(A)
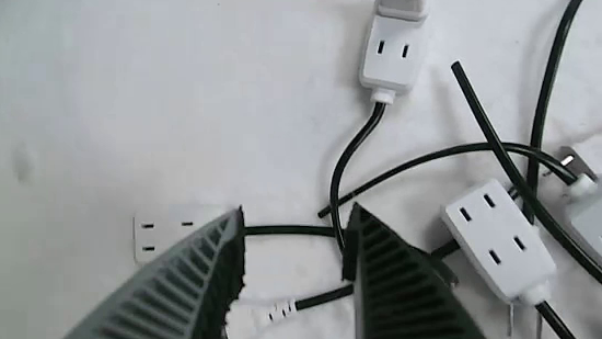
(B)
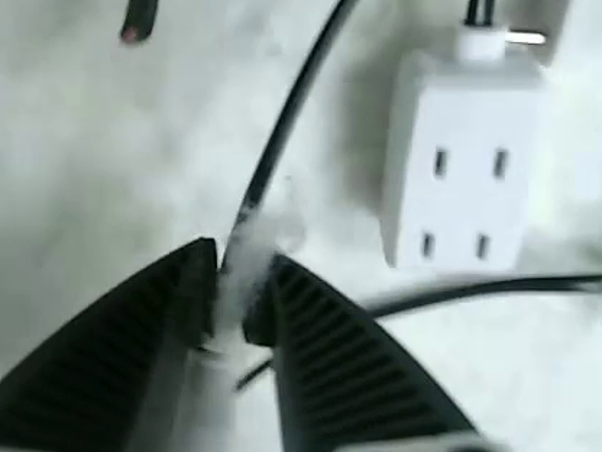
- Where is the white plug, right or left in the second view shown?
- right
